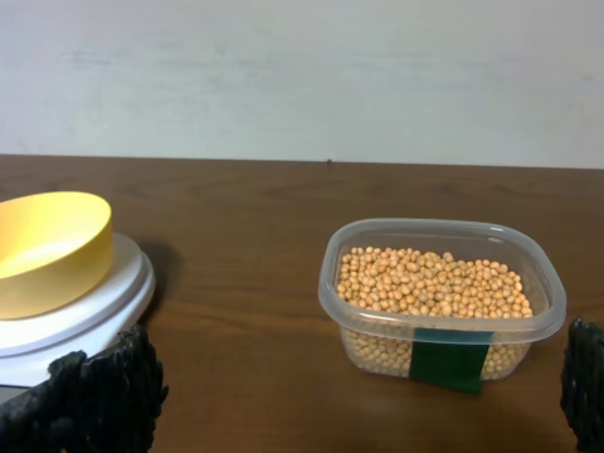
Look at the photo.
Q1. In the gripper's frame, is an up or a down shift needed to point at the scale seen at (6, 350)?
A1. down

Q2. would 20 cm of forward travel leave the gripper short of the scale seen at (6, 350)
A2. no

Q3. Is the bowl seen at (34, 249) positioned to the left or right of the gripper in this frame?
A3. left

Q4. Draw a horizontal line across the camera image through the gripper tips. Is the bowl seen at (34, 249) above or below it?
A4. above

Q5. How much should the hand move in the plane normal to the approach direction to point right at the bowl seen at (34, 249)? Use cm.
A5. left 26.7 cm; down 8.8 cm

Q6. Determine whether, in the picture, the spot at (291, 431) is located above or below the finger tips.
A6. below

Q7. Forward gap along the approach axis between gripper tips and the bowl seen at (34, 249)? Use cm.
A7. around 22.4 cm

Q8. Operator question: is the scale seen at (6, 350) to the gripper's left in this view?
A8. yes

